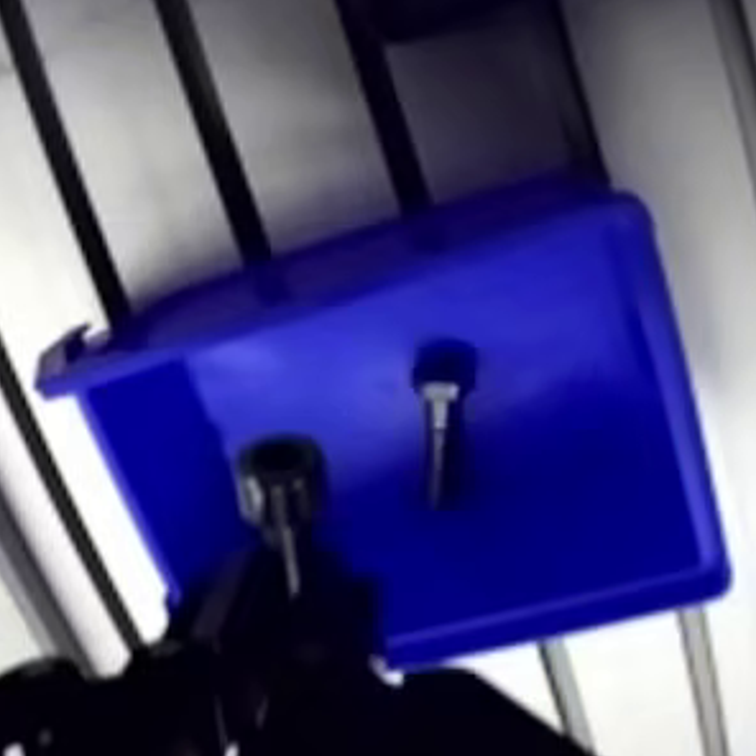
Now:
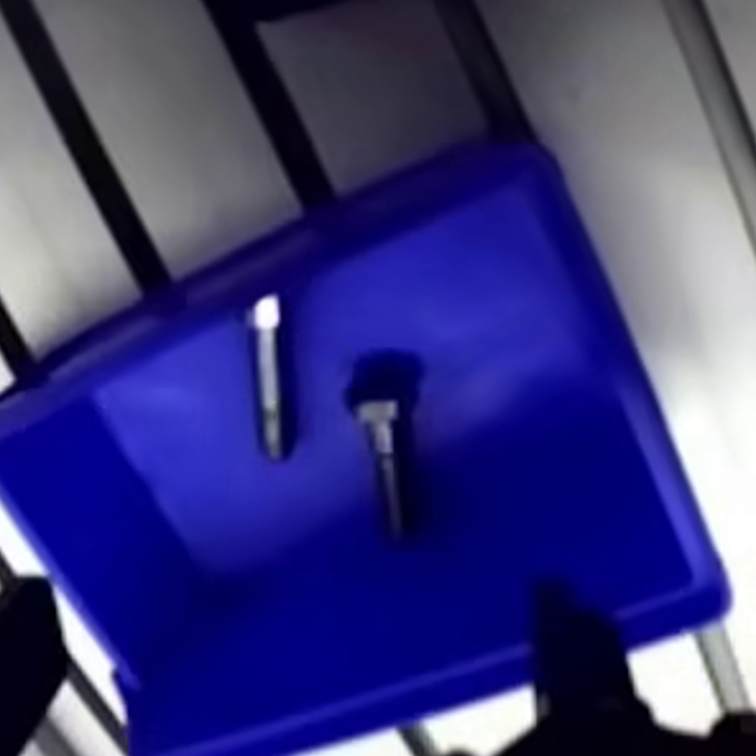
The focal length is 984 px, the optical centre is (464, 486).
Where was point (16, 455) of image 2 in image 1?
[111, 397]
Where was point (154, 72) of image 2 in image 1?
[284, 68]
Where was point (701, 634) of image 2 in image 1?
[684, 614]
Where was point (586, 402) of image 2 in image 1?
[615, 402]
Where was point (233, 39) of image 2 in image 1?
[361, 53]
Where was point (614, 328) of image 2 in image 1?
[671, 342]
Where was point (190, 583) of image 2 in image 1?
[243, 522]
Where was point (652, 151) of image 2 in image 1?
[701, 199]
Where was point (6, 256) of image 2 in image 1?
[119, 209]
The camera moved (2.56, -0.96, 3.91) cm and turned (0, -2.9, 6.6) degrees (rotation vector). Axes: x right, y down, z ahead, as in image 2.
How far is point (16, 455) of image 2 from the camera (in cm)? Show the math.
In image 1: (111, 397)
Lens distortion: too large to triangulate
Depth ≈ 23.6 cm
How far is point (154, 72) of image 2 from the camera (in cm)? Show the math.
In image 1: (284, 68)
Lens distortion: too large to triangulate
Depth ≈ 21.9 cm
